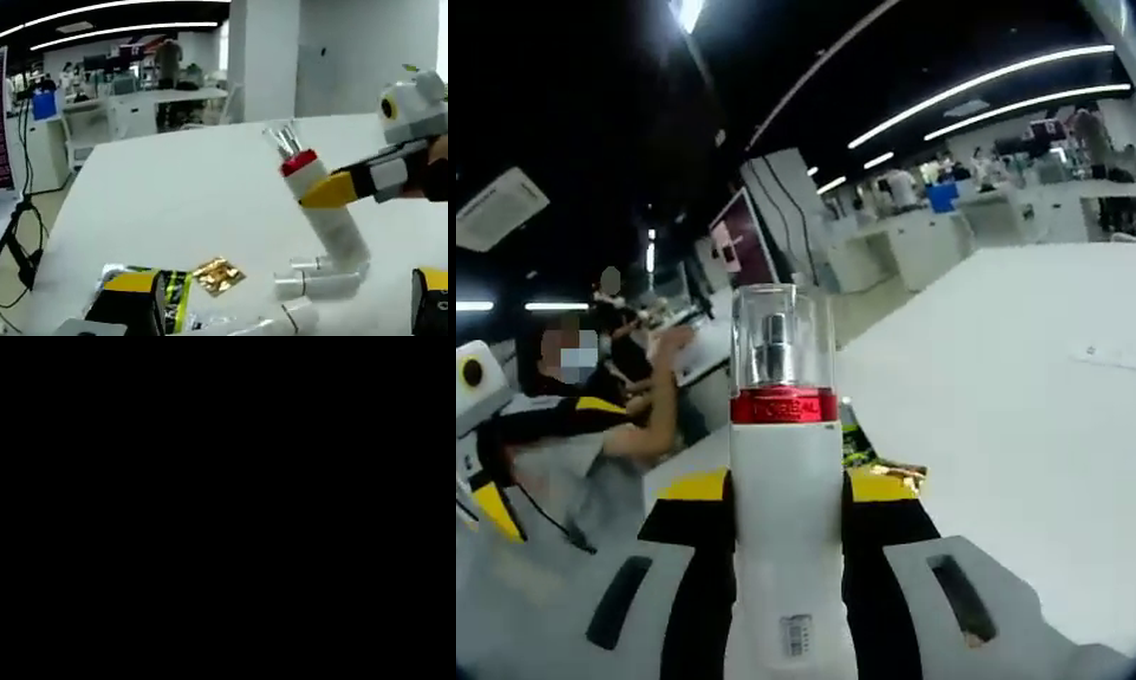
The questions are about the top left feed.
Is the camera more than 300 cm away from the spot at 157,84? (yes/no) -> Yes
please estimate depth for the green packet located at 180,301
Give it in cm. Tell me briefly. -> About 32.4 cm from the camera.
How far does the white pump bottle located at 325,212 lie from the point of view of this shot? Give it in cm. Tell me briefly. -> About 22.3 cm.
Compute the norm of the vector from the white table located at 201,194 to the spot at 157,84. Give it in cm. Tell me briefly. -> Roughly 368.4 cm in a straight line.
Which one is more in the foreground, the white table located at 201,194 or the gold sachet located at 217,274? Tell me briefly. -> The gold sachet, I think.
